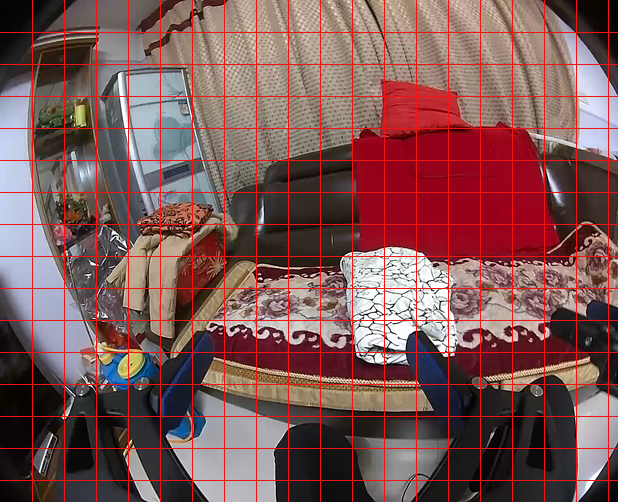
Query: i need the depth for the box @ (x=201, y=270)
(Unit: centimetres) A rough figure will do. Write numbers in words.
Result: ninety centimetres
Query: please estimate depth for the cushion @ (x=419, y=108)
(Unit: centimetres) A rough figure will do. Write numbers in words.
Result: eighty-seven centimetres
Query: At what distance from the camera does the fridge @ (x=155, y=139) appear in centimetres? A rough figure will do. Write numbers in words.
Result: one hundred one centimetres
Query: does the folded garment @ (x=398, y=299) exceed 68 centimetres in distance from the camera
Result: no
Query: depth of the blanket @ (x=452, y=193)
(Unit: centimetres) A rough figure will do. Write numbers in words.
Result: eighty-one centimetres
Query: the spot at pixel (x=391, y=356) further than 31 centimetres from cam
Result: yes
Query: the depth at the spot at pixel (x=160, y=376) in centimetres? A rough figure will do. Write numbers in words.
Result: seven centimetres
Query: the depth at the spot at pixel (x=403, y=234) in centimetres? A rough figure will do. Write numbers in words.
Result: eighty-eight centimetres
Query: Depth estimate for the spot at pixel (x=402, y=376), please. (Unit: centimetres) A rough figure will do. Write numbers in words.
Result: forty-five centimetres
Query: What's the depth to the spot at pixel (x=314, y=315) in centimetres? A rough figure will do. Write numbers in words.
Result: sixty-nine centimetres
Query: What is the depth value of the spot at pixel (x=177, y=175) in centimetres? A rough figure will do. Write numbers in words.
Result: one hundred nineteen centimetres
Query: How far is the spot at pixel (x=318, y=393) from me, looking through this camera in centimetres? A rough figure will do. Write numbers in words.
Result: fifty-three centimetres
